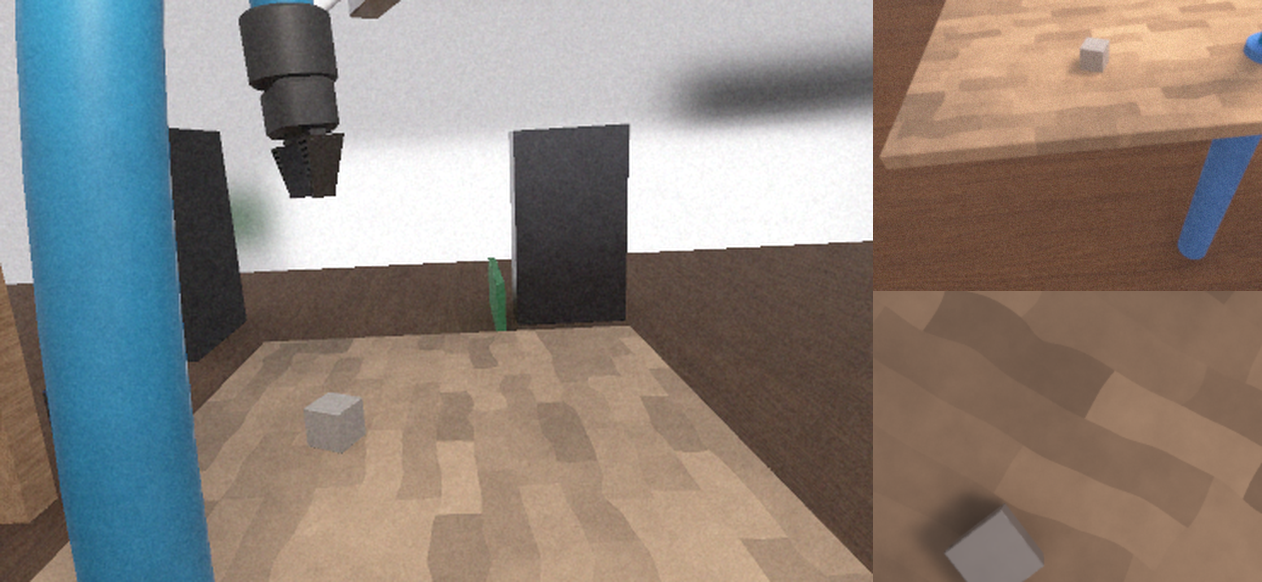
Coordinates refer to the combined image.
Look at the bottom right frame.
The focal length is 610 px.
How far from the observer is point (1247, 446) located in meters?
0.41

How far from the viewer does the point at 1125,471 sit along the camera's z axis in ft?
1.31

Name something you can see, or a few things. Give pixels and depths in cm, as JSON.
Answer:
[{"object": "block", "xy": [995, 555], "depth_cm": 35.4}]

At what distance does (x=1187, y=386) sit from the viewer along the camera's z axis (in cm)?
40.3

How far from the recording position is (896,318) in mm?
395

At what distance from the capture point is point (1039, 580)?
397mm

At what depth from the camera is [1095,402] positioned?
400mm

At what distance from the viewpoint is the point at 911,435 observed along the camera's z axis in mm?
394

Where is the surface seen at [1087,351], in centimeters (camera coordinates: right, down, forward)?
(1.3, -5.6, 40.1)

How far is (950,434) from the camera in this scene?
396 mm
